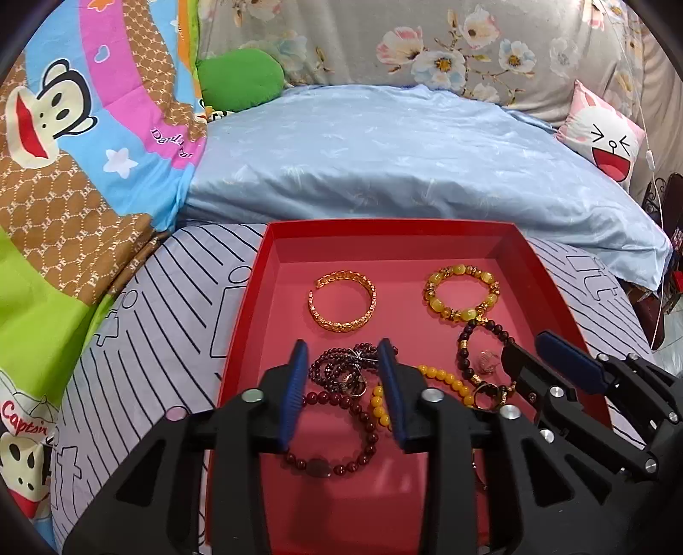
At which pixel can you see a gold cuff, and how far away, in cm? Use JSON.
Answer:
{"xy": [341, 305], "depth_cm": 21.8}

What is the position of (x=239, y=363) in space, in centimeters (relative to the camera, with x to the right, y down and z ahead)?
(-6.3, 5.3, 14.7)

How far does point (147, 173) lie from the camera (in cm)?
30.8

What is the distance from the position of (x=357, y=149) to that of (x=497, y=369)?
13.96 inches

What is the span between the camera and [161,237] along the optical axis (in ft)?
1.019

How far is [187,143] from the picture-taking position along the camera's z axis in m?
0.399

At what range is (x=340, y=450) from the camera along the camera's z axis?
13.9 centimetres

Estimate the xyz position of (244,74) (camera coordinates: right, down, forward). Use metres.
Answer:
(-0.332, -0.694, 0.653)

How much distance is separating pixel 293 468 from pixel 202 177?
388 millimetres

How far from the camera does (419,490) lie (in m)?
0.117

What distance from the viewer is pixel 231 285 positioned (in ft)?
0.788

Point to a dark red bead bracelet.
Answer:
[337, 431]

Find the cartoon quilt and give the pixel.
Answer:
[64,128]

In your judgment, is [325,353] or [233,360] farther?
[325,353]

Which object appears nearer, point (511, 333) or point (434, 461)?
point (434, 461)

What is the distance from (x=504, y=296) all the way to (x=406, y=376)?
0.186 metres

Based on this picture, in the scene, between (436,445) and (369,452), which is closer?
(436,445)

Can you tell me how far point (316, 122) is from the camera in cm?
49.6

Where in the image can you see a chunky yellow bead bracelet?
(461,292)

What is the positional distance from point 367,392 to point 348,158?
307mm

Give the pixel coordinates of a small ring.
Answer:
(356, 380)

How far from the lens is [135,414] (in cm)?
14.3

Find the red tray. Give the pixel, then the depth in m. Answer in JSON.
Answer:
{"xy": [245, 307], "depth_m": 0.164}
